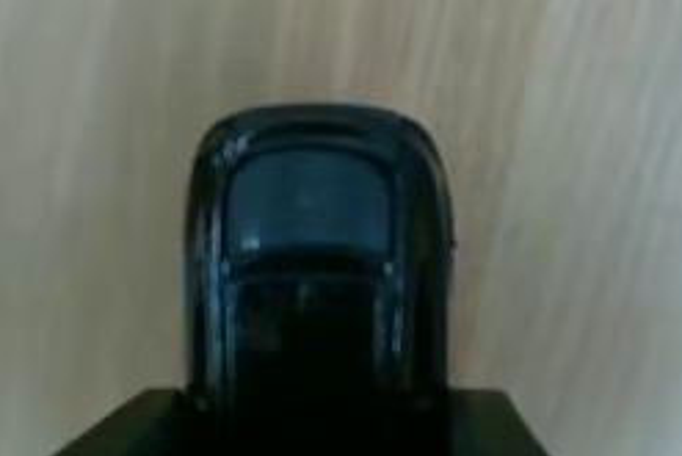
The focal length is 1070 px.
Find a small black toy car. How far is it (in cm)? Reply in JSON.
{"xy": [316, 219], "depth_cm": 11.0}
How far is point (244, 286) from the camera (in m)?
0.110
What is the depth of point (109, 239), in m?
0.136
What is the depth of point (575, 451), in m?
0.140
